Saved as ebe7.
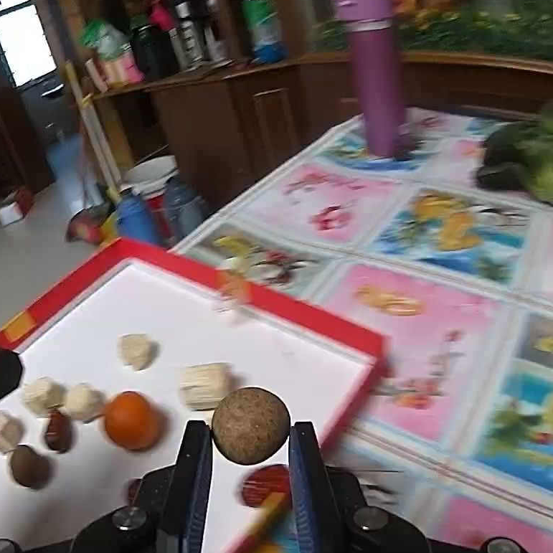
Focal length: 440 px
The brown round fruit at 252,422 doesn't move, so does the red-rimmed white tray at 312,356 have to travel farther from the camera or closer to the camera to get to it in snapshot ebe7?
Closer.
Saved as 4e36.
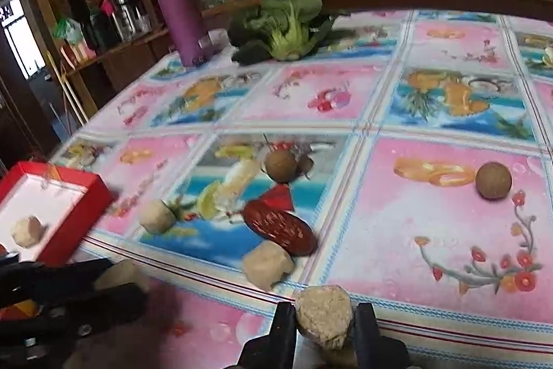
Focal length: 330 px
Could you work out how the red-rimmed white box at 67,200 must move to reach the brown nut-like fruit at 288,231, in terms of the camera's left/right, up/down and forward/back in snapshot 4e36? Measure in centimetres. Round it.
Right 24cm, down 3cm and back 9cm.
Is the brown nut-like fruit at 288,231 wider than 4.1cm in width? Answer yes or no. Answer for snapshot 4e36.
No.
